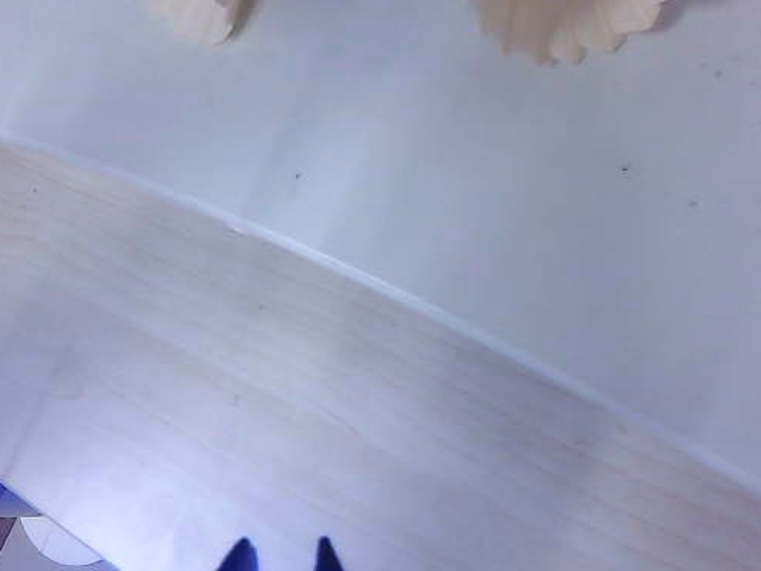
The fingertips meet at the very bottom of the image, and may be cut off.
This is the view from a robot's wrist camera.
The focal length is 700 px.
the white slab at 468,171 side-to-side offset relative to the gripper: right 4.3 cm
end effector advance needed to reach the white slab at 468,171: 14.8 cm
